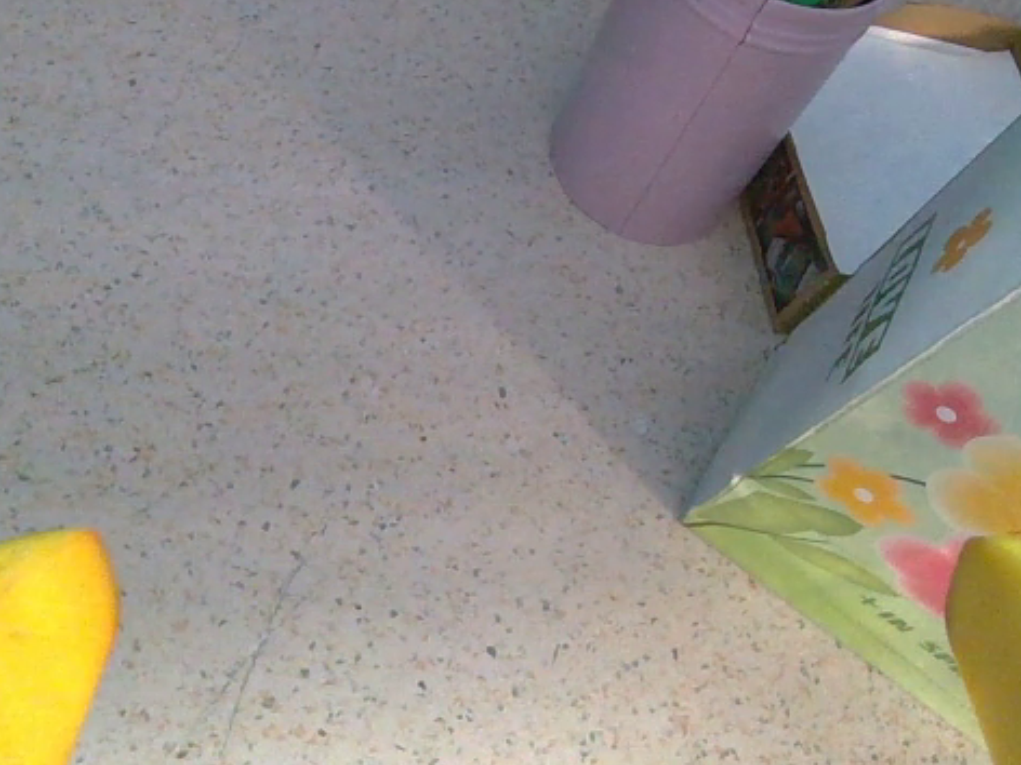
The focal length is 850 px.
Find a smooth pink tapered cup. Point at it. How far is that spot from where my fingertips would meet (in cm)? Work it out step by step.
Where the fingertips would meet: at (528, 579), depth ~ 9.3 cm
Smooth pink tapered cup: at (701, 65), depth ~ 34.0 cm
Forward = object depth - fingertip depth = 34.0 - 9.3 = 24.7 cm
Right of the fingertips ~ 7.3 cm
Down from the fingertips ~ -11.7 cm
Total distance = sqrt(forward**2 + right**2 + down**2) = sqrt(24.7**2 + 7.3**2 + (-11.7)**2) = 28.3 cm
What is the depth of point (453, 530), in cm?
32.9
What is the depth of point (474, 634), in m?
0.310
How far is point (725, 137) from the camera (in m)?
0.370
